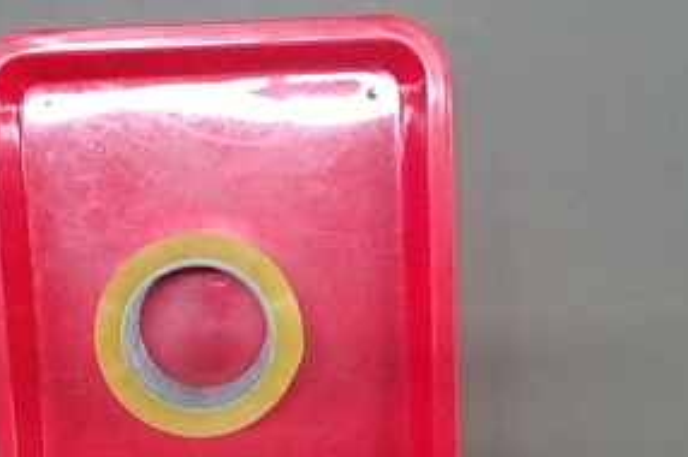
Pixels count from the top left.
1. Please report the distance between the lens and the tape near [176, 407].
Around 50.6cm.
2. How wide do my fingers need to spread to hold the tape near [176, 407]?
Around 11.1cm.
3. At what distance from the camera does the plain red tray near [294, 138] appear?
Around 53.7cm.
